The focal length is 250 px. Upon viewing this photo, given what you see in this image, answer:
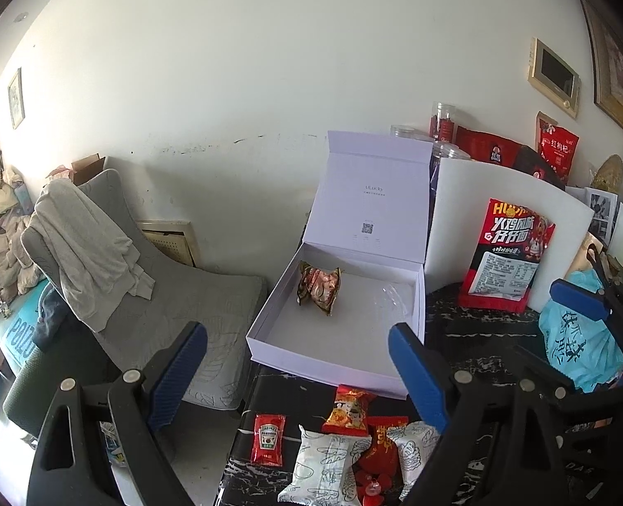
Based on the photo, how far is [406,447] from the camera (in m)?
0.196

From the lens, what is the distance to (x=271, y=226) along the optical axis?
2.574 ft

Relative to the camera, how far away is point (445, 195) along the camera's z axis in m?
0.328

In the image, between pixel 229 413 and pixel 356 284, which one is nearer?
pixel 356 284

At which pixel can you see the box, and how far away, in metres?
(418,311), 0.357 metres

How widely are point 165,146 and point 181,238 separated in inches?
13.94

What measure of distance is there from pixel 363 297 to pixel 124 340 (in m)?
0.665

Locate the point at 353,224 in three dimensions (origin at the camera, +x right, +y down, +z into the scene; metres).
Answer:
(0.078, -0.051, 0.456)

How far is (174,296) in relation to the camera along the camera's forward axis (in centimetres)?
76.3

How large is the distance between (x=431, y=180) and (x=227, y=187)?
0.570 metres

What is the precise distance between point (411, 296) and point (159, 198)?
85.8cm

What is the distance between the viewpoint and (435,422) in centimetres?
6.2

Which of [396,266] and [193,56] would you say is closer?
[396,266]

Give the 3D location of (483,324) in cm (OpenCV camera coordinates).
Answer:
(30.8, 12.8, 36.3)

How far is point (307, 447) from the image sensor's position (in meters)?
0.207

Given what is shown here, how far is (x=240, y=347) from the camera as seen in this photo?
0.660 meters

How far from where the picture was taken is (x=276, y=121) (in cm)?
58.9

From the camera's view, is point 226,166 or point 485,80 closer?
point 485,80
